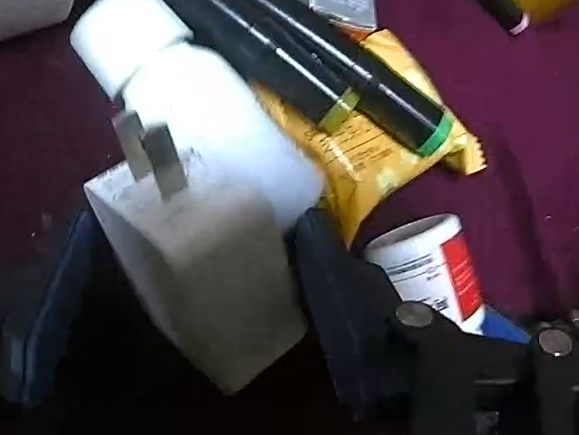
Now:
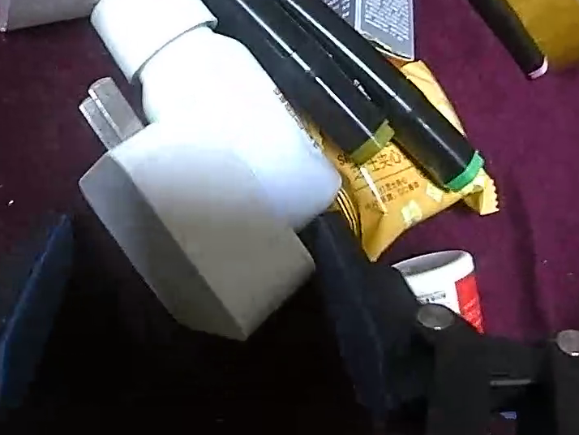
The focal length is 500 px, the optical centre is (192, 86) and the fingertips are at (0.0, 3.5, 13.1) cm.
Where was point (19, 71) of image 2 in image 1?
out of view
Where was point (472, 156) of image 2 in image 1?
[441, 119]
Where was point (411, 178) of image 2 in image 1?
[383, 145]
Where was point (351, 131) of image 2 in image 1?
[315, 101]
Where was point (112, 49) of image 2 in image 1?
[93, 69]
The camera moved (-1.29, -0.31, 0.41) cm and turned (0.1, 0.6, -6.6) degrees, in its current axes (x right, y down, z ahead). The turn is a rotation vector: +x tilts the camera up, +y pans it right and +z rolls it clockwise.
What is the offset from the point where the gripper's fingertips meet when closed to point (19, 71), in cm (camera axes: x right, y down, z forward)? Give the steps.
Match in image 1: out of view, so can't triangulate
Depth ≈ 13.6 cm
Right of the camera ≈ -4.9 cm
Down from the camera ≈ -0.4 cm
Offset = (right, down, depth) − fingertips = (-4.9, -0.4, 13.6) − (0.0, 3.5, 13.1) = (-4.9, -3.9, 0.5) cm
Between the fingers? no
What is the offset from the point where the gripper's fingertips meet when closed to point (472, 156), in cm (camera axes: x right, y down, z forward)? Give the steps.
Match in image 1: (441, 119)
Lens distortion: too large to triangulate
Depth ≈ 13.2 cm
Right of the camera ≈ 8.4 cm
Down from the camera ≈ 2.1 cm
Offset = (right, down, depth) − fingertips = (8.4, 2.1, 13.2) − (0.0, 3.5, 13.1) = (8.4, -1.4, 0.1) cm
Between the fingers? no
